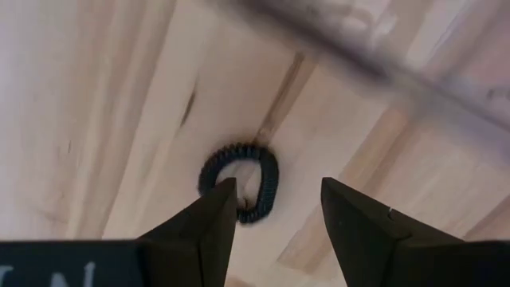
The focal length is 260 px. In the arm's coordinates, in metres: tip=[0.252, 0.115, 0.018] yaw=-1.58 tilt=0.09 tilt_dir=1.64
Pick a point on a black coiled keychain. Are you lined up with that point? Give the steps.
Black coiled keychain: pixel (240, 151)
Going straight down, the gripper lands at: (281, 156)
Error right in the image ~ -0.021 m
Error up in the image ~ 0.005 m
Image right, in the arm's axes = (cos(yaw), sin(yaw)) = (cos(-1.58), sin(-1.58)) = (-0.009, -1.000)
Image up, in the arm's axes = (-sin(yaw), cos(yaw)) = (1.000, -0.009)
Move = error right * image right + error up * image up = -0.021 * (-0.009, -1.000) + 0.005 * (1.000, -0.009) = (0.005, 0.021) m
New position = tip + move = (0.252, 0.115) + (0.005, 0.021) = (0.257, 0.136) m
Distance to move = sqrt(0.005**2 + 0.021**2) = 0.022 m
Lined up (within 0.02 m)? 0.022 >= 0.02, so no
